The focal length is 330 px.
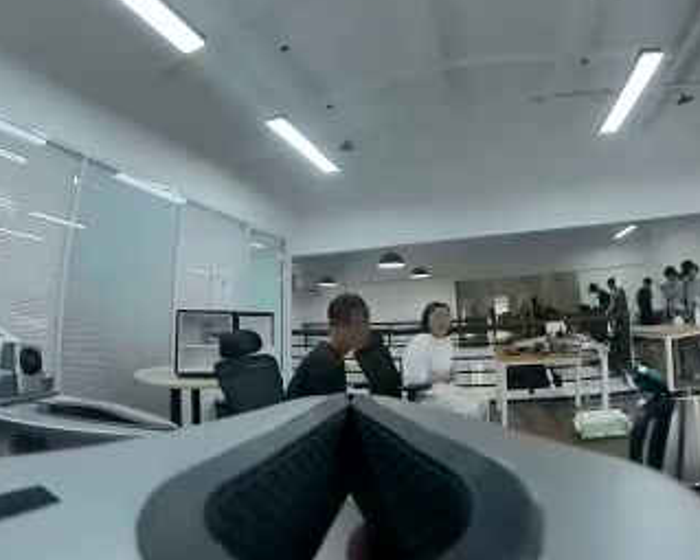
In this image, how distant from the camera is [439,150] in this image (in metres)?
4.418

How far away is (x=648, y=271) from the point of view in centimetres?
474.9

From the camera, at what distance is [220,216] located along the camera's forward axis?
12.264 feet

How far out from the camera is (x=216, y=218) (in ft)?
12.078

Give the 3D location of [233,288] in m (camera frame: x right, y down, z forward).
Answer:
(-1.383, 0.120, 3.855)

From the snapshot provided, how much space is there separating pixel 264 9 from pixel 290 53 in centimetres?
58.2

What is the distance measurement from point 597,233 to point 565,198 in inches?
84.06

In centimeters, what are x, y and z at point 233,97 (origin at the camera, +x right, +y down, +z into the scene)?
(-138.7, -210.6, 342.0)

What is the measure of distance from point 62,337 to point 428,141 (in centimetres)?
469.1

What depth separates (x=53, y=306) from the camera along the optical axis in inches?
77.44

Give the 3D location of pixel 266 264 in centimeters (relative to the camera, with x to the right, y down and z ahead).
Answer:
(-116.4, -20.3, 455.7)

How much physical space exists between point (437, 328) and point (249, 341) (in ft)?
4.439

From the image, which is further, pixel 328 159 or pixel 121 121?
pixel 328 159

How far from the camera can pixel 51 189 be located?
1.937 meters

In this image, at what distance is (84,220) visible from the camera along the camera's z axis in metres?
2.204

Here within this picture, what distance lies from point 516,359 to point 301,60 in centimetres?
358.0

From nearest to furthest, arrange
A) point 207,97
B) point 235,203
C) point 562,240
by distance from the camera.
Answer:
point 207,97, point 235,203, point 562,240

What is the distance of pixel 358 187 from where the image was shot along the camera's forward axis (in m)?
4.804

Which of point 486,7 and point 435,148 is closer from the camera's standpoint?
point 486,7

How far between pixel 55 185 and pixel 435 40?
3.568 metres

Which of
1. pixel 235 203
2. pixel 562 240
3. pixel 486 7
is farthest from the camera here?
pixel 562 240

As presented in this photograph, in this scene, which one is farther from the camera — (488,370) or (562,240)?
(562,240)

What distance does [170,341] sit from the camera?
2.938 meters
